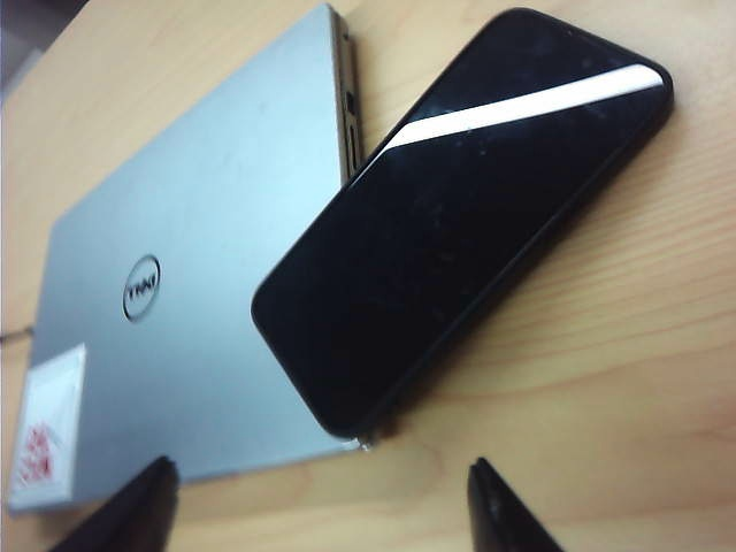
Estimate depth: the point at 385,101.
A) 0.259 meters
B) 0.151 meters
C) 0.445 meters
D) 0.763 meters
A) 0.259 meters
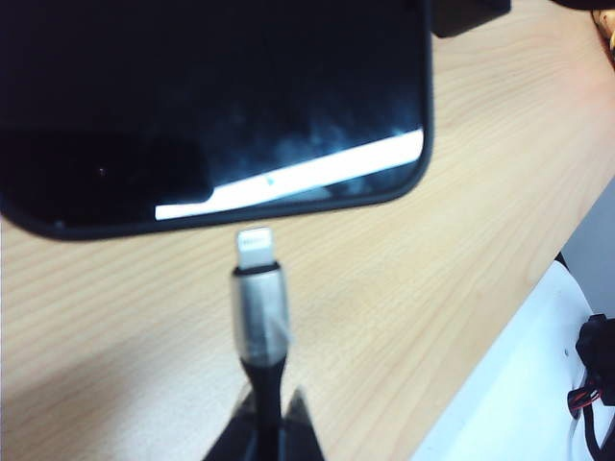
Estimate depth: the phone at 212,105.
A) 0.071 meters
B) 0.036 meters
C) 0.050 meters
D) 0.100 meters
A) 0.071 meters
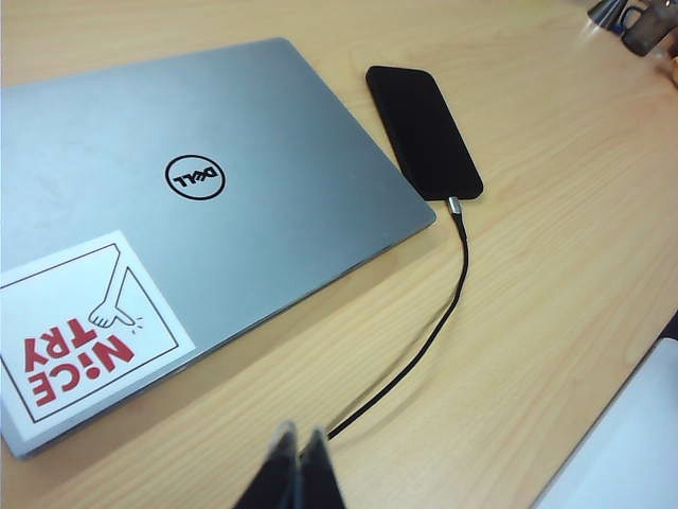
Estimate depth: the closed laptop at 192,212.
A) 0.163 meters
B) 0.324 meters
B) 0.324 meters
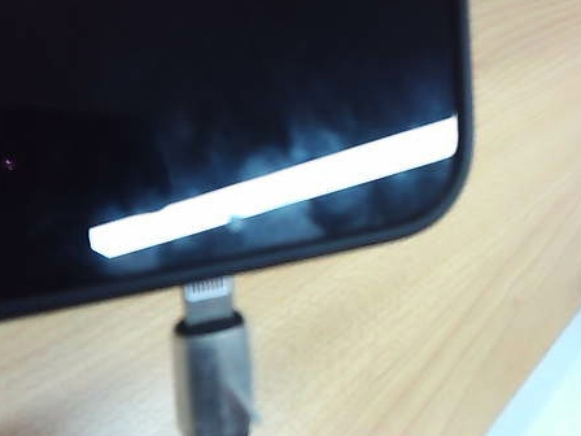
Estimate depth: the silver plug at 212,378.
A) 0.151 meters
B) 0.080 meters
B) 0.080 meters
